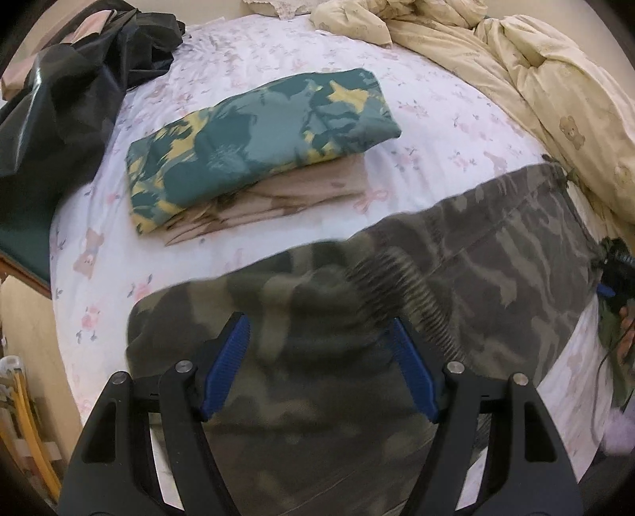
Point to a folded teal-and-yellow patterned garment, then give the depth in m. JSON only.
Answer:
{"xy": [257, 143], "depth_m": 0.206}

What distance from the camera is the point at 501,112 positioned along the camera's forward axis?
1.231 ft

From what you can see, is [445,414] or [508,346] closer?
[445,414]

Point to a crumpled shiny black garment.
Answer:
(79, 91)

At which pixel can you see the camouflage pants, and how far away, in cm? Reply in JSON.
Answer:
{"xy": [495, 246], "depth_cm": 22.2}

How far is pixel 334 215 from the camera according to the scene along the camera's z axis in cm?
24.8

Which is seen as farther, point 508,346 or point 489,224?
point 489,224

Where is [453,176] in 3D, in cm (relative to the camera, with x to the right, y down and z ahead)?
(17.6, -10.3, 27.3)

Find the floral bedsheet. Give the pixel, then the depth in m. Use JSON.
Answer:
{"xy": [222, 72], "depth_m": 0.385}

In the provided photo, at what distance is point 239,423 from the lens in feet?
0.406

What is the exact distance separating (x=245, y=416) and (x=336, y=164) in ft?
0.782

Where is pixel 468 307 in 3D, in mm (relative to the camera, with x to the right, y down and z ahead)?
(145, 50, 202)

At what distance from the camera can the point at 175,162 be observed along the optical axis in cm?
20.3

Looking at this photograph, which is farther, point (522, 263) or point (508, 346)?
point (522, 263)

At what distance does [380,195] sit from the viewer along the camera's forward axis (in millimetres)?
260

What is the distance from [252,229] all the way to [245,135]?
0.094m

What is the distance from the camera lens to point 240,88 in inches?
13.50

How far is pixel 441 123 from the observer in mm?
316

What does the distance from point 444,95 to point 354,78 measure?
0.906ft

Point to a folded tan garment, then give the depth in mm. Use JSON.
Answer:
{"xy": [302, 190], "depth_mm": 241}

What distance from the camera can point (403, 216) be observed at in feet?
0.706

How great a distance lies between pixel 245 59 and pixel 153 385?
0.629m

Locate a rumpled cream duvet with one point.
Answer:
(563,99)
